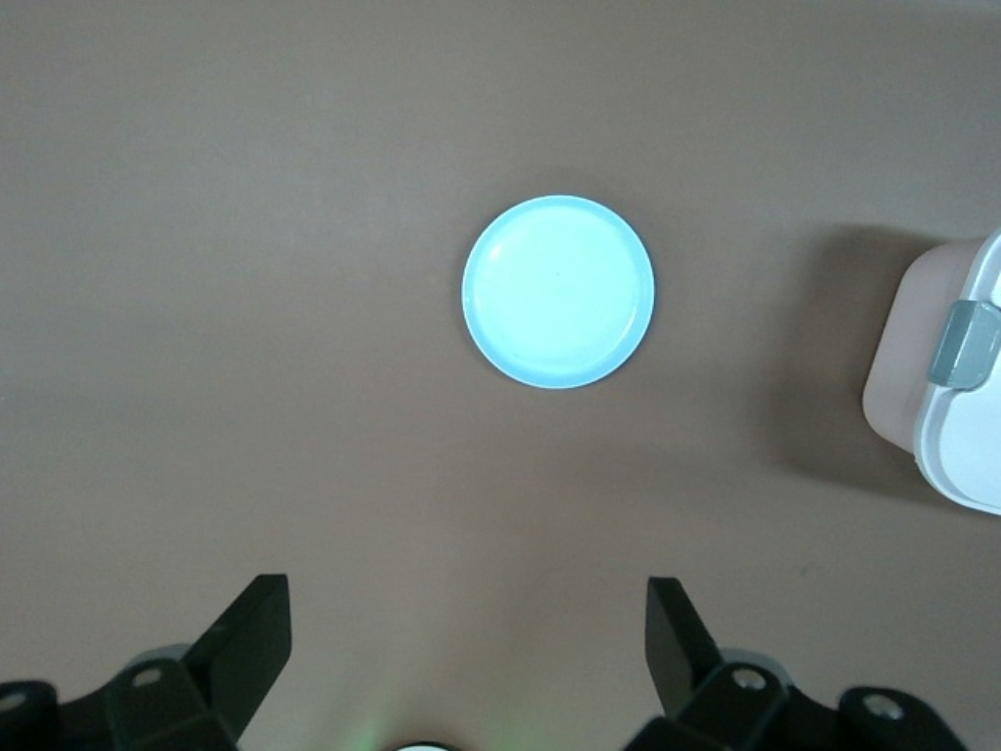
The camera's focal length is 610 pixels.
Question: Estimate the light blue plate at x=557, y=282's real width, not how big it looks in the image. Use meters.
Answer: Something like 0.184 meters.

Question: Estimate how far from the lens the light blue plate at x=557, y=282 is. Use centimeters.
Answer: About 59.6 centimeters.

